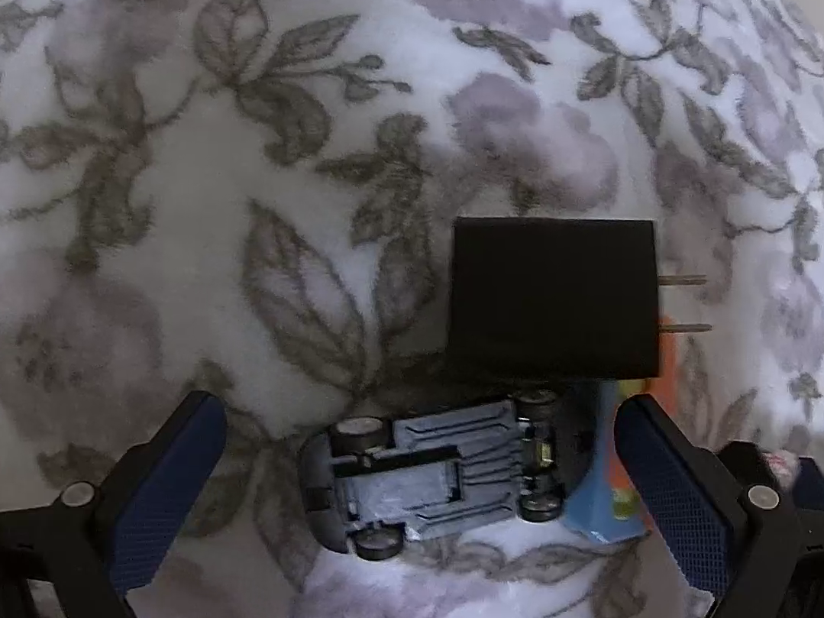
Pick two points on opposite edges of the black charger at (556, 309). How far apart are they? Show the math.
Actual span ~ 3.8 cm
Edge pixels: (555, 383), (559, 218)
Apparent span = sqrt((559 - 555)**2 + (383 - 218)**2) = 165 px
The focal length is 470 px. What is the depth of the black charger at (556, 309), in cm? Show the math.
Depth = focal length * actual span / apparent span = 470 * 3.8 / 165 = 10.8 cm
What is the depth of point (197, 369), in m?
0.113
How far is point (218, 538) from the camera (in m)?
0.104
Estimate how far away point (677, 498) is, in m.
0.074
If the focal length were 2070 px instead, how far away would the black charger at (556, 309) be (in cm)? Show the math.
Depth = focal length * actual span / apparent span = 2070 * 3.8 / 165 = 47.7 cm
